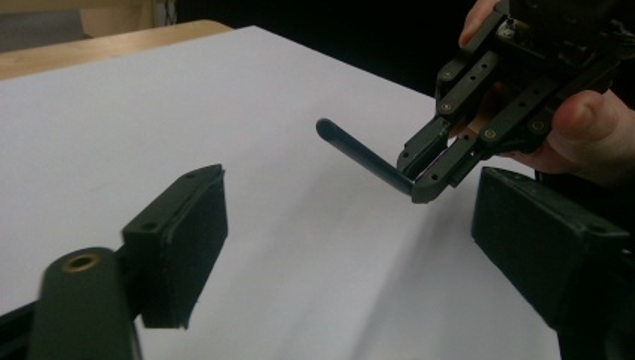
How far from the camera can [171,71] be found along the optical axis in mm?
383

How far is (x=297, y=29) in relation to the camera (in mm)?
1214

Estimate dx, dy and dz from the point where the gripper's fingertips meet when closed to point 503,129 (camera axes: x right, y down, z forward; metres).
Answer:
(0.083, -0.031, 0.048)

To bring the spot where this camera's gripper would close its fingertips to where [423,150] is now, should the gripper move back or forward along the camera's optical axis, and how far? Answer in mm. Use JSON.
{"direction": "forward", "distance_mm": 55}

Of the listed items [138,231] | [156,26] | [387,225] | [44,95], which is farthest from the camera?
[156,26]

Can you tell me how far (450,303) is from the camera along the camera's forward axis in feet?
0.72

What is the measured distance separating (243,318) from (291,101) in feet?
0.90

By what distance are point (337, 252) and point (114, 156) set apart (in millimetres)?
189

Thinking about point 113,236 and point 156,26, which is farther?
point 156,26

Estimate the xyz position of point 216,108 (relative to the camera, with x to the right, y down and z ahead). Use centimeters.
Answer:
(-10.5, -7.4, 34.3)

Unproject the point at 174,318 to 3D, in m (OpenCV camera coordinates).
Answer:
(-0.030, 0.029, 0.068)

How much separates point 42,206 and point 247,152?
0.497 ft

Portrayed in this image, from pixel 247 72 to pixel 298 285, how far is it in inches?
12.33

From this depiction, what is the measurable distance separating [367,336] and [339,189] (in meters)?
0.13

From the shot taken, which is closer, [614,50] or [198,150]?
[614,50]

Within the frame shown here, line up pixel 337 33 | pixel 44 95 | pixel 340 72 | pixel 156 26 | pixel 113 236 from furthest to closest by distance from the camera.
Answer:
pixel 156 26 > pixel 337 33 > pixel 340 72 > pixel 44 95 > pixel 113 236

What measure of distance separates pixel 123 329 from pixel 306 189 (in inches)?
9.06

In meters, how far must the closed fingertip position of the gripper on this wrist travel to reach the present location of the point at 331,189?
0.17

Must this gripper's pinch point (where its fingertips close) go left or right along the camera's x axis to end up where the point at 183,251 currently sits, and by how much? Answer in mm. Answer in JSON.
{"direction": "left", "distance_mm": 40}

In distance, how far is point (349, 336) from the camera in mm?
186

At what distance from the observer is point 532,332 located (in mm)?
218

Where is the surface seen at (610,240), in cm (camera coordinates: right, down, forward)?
(5.7, 1.2, 6.2)

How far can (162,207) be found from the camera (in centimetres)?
7.3

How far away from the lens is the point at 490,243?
9.3 cm

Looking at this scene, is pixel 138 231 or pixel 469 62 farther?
pixel 469 62

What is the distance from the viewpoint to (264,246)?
0.22 m

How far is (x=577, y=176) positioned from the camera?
231 millimetres
